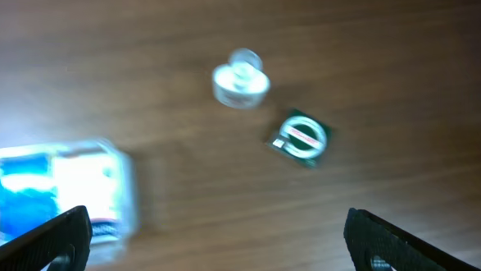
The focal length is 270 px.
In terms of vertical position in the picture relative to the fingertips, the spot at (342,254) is further down.
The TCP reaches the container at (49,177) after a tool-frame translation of 22.7 centimetres left, 13.5 centimetres down and 20.6 centimetres forward.
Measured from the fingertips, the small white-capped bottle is 21.1 centimetres away.
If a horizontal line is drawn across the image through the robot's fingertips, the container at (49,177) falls above it.
